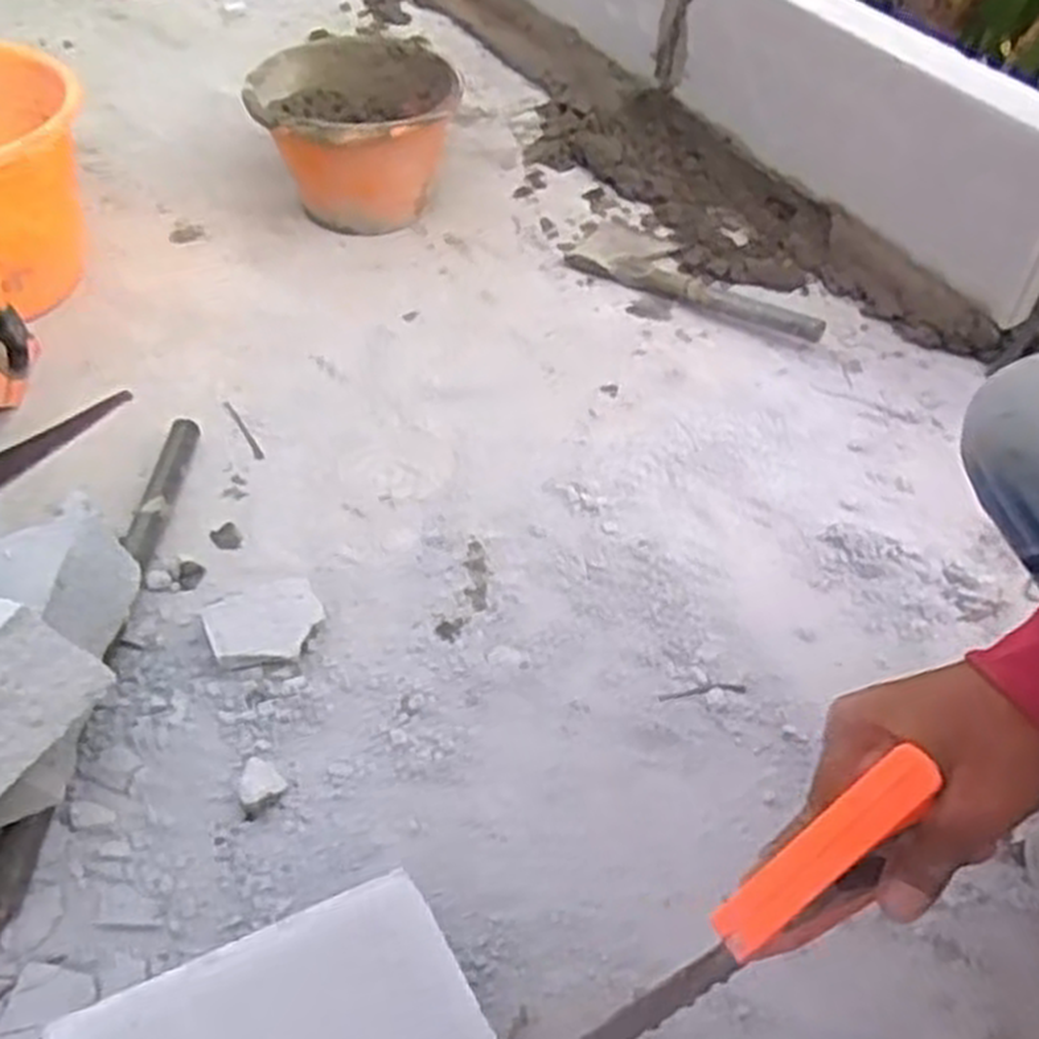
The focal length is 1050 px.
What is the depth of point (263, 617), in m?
0.83
